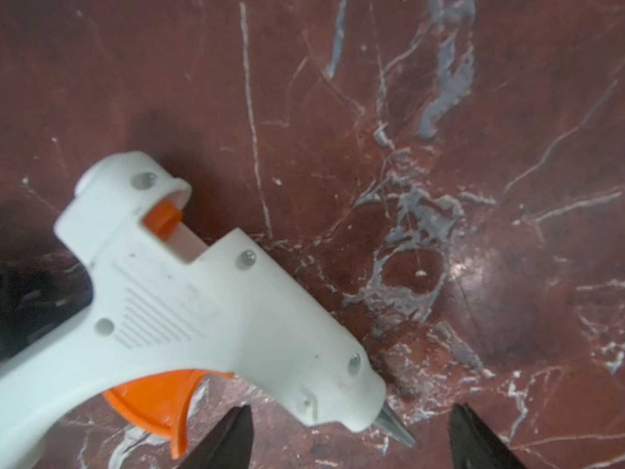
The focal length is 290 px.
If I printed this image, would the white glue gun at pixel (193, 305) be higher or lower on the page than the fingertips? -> The white glue gun at pixel (193, 305) is higher in the image.
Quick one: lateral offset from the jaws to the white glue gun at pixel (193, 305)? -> It's 4.4 centimetres left.
